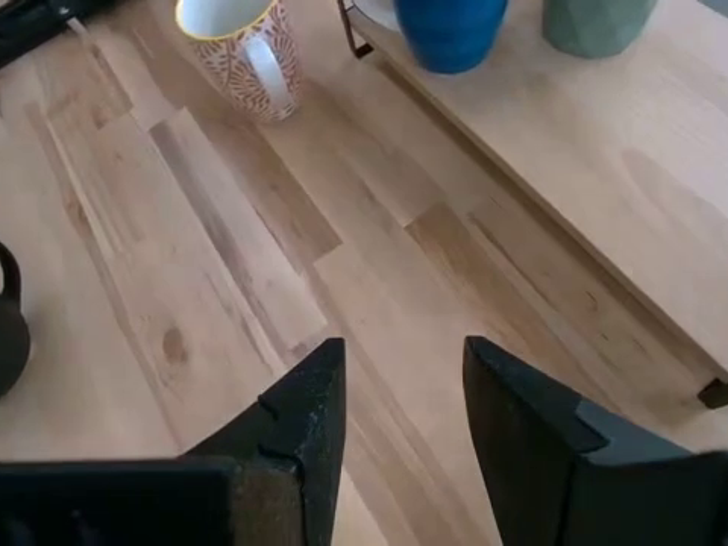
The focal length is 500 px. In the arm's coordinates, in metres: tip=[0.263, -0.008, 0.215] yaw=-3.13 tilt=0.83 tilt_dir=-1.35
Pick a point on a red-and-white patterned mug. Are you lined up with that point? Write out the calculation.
Red-and-white patterned mug: at (240, 32)
Going straight down, the gripper lands at: (463, 458)
Gap right in the image ≈ -0.129 m
Gap up in the image ≈ 0.281 m
Image right, in the arm's axes = (cos(yaw), sin(yaw)) = (cos(-3.13), sin(-3.13)) = (-1.000, -0.012)
Image up, in the arm's axes = (-sin(yaw), cos(yaw)) = (0.012, -1.000)
Move = gap right × image right + gap up × image up = -0.129 × (-1.000, -0.012) + 0.281 × (0.012, -1.000) = (0.132, -0.279) m
Target = tip + move = (0.263, -0.008) + (0.132, -0.279) = (0.395, -0.287) m
Distance to move = √(0.132² + (-0.279)²) = 0.309 m
Lined up (within 0.02 m)? 0.309 ≥ 0.02, so no
